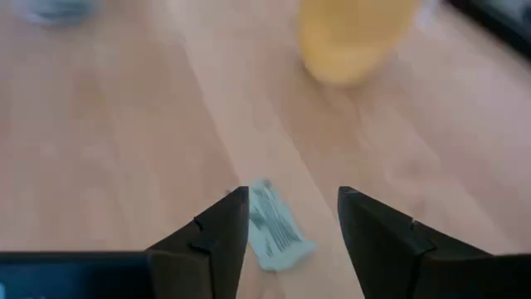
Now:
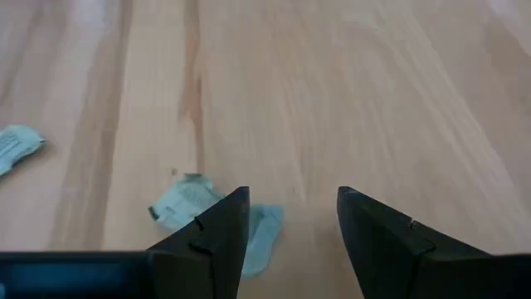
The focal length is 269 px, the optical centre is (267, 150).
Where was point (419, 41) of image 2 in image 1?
[145, 162]
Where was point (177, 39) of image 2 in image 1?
out of view
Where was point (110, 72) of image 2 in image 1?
out of view
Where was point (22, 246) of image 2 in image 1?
out of view
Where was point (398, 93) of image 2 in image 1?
[108, 230]
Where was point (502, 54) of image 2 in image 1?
[215, 167]
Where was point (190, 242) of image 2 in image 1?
on the gripper
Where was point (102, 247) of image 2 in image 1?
out of view
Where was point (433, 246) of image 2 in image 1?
on the gripper
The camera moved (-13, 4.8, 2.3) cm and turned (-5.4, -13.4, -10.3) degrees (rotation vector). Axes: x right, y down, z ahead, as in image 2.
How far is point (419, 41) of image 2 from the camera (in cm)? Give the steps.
Match in image 1: (145, 162)
Lens distortion: small
With the camera's turn undone = (145, 162) rotated by (5.4, 13.4, 10.3) degrees = (216, 122)
Disparity in x = 216 − 419 = -203 px
Pixels from centre = 216 − 267 = -51 px
Depth = (focal length × move right − pixels from centre × move ahead) / disparity = (269 × (-13) − (-51) × 2.3) / (-203) = (-3497 − (-117.3)) / (-203) = -3379.7 / (-203) = 16.6 cm
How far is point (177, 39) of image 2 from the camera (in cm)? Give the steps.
Match in image 1: out of view, so can't triangulate
Estimated depth ≈ 17.9 cm
